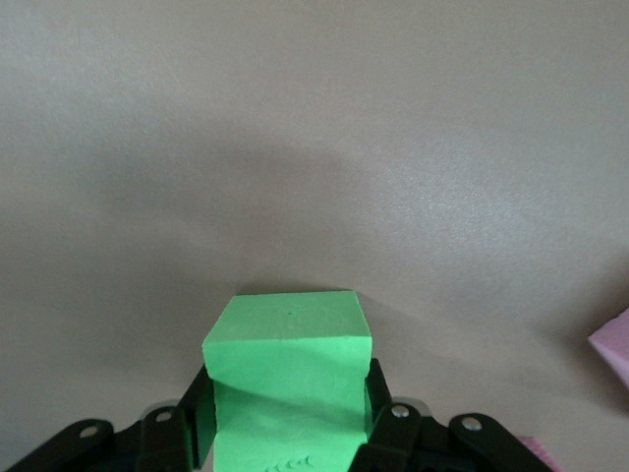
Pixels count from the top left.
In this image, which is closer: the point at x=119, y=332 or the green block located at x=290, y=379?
Between the point at x=119, y=332 and the green block located at x=290, y=379, the one closer to the camera is the green block located at x=290, y=379.

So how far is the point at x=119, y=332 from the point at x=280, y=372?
Going straight from the point at x=119, y=332 to the point at x=280, y=372 covers 4.2 inches.

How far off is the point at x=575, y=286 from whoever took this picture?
The point at x=575, y=286 has a depth from the camera of 7.5 inches.

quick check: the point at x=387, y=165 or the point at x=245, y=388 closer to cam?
In the depth comparison of the point at x=387, y=165 and the point at x=245, y=388, the closer one is the point at x=245, y=388.

